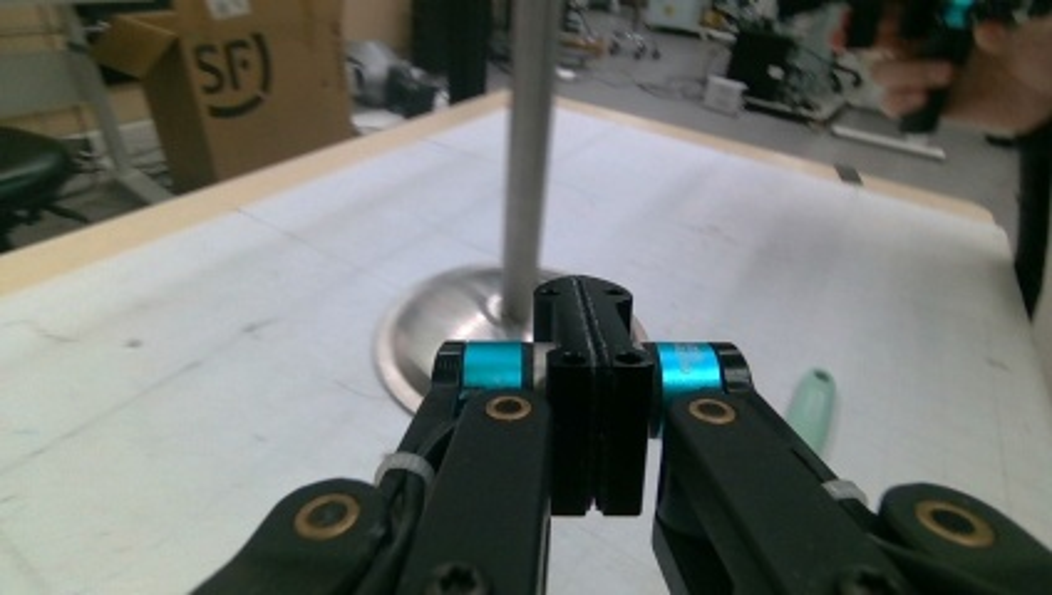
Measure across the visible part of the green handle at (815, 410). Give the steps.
True size ≈ 2.0 cm
Edge pixels: (790, 404), (831, 415)
Size in pixels = √((831 - 790)² + (415 - 404)²) = 42 px
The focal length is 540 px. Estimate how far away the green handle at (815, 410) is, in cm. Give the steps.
Depth = focal length × true size / size in pixels = 540 × 2.0 / 42 = 25.7 cm
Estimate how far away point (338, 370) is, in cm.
26.9
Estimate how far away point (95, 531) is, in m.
0.193
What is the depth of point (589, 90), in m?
3.264
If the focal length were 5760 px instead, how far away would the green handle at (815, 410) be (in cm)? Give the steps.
Depth = focal length × true size / size in pixels = 5760 × 2.0 / 42 = 274.3 cm
